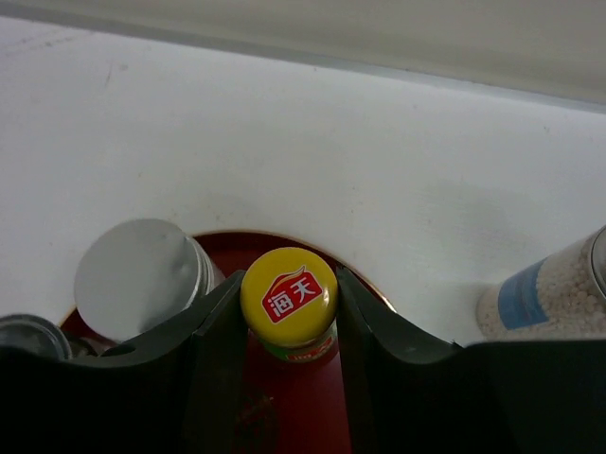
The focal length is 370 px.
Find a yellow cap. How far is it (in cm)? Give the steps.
Position in the image: (289, 288)
Edges: (288, 248), (288, 346)
Size in the image = 346 - 248 = 98 px
True size ≈ 3.3 cm
Distance = focal length * true size / size in the image = 370 * 3.3 / 98 = 12.5 cm
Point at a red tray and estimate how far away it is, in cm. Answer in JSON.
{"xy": [294, 413], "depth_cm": 27.9}
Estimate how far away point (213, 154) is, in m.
0.368
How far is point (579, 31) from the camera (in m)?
0.344
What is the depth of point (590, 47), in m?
0.356
